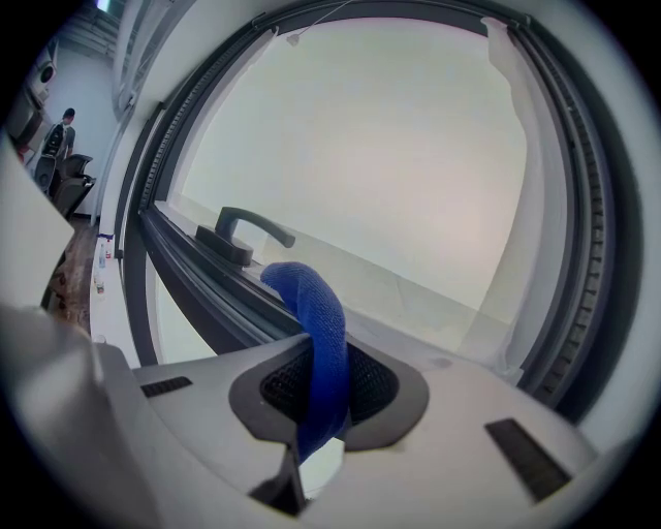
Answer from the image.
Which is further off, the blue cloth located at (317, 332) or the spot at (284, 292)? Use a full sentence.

Looking at the blue cloth located at (317, 332) and the spot at (284, 292), the one further back is the spot at (284, 292).

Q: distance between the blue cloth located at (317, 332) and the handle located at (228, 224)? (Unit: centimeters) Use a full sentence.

Between the blue cloth located at (317, 332) and the handle located at (228, 224), the distance is 18.6 cm.

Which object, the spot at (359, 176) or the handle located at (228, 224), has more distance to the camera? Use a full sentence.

For the spot at (359, 176) versus the handle located at (228, 224), the deeper object is the handle located at (228, 224).

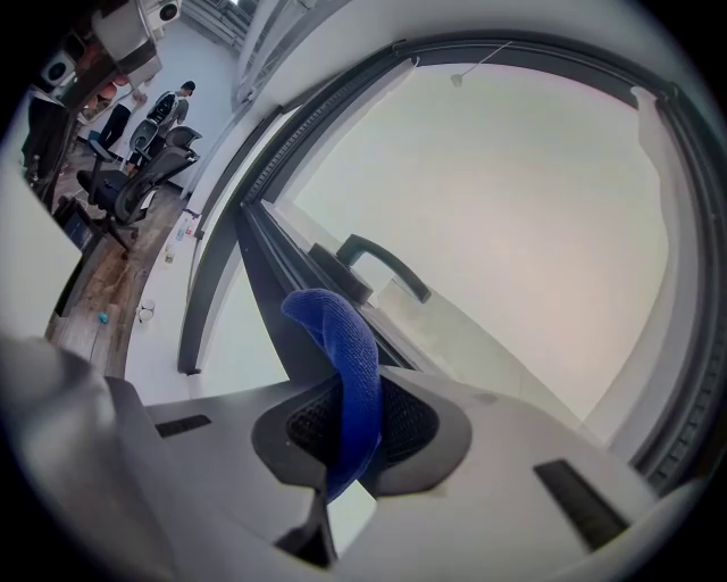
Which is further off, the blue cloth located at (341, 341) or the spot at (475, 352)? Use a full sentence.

Looking at the blue cloth located at (341, 341) and the spot at (475, 352), the one further back is the spot at (475, 352).

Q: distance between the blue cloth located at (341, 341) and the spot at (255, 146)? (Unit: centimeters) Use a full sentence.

Between the blue cloth located at (341, 341) and the spot at (255, 146), the distance is 230.9 cm.

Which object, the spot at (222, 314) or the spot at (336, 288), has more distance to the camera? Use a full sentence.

For the spot at (222, 314) versus the spot at (336, 288), the deeper object is the spot at (222, 314).

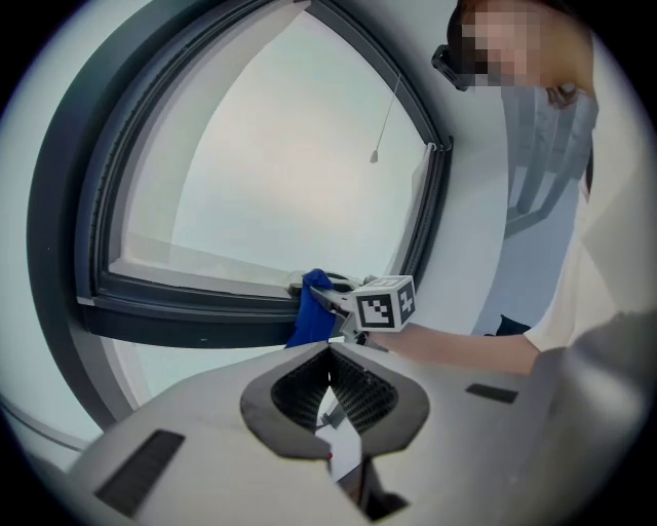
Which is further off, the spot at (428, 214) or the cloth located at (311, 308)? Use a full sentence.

Looking at the spot at (428, 214) and the cloth located at (311, 308), the one further back is the spot at (428, 214).

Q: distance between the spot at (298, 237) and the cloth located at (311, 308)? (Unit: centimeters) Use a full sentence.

Between the spot at (298, 237) and the cloth located at (311, 308), the distance is 15.4 cm.

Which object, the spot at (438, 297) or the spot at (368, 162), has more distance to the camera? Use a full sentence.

For the spot at (438, 297) versus the spot at (368, 162), the deeper object is the spot at (438, 297).

